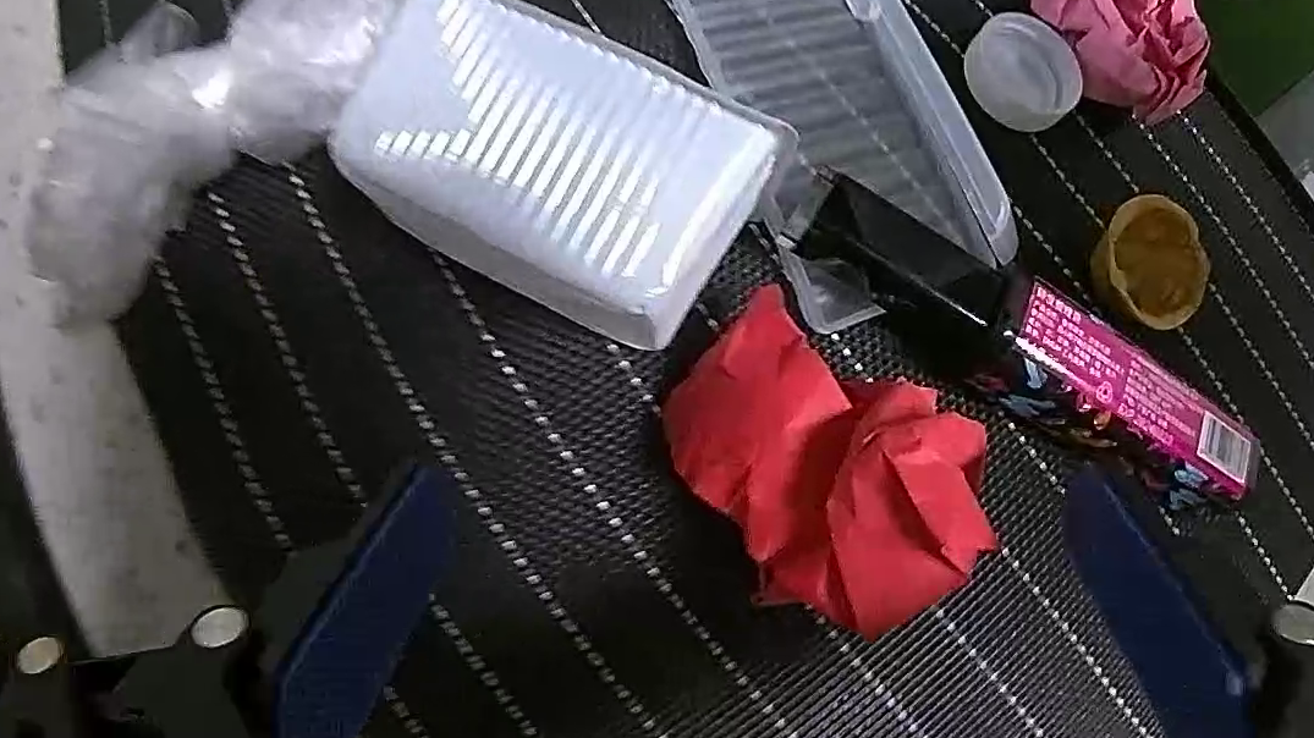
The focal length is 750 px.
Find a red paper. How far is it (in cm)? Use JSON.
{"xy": [850, 488], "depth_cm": 10.7}
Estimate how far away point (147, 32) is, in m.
0.118
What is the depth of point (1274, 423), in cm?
17.7
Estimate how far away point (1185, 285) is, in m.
0.172
